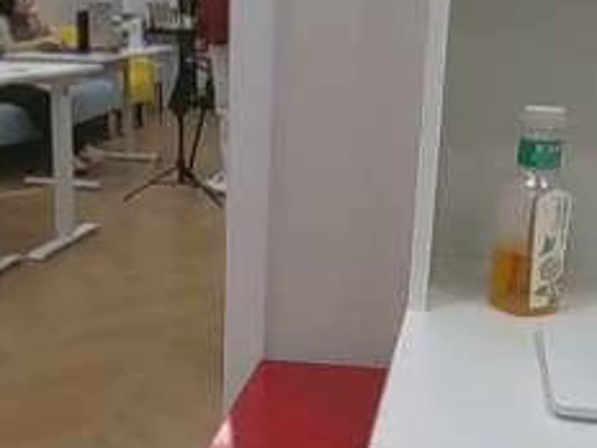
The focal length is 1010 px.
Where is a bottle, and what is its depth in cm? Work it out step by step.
Location: (531, 222)
Edge pixels: (522, 315), (546, 106)
Span in pixels = sqrt((546 - 522)**2 + (315 - 106)**2) = 210 px
Actual span ~ 20.2 cm
Distance from the camera = focal length * actual span / span in pixels = 1010 * 20.2 / 210 = 97.2 cm
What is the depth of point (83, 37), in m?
5.126
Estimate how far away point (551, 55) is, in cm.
113.0
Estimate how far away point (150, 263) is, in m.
3.959
